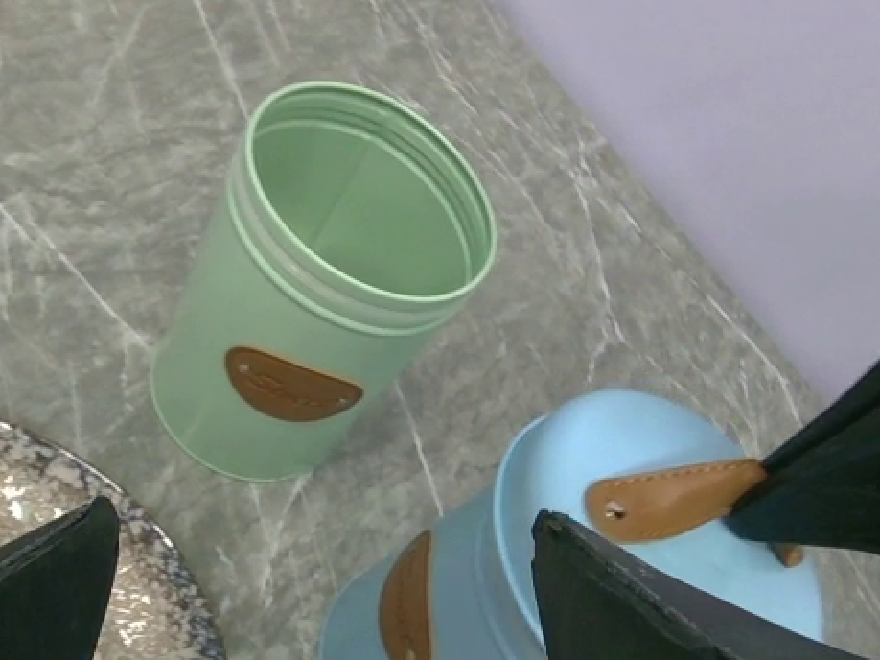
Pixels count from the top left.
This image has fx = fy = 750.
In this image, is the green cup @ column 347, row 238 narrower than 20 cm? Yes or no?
yes
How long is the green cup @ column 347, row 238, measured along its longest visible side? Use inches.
~7.2 in
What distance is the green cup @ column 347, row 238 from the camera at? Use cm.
~36.4 cm
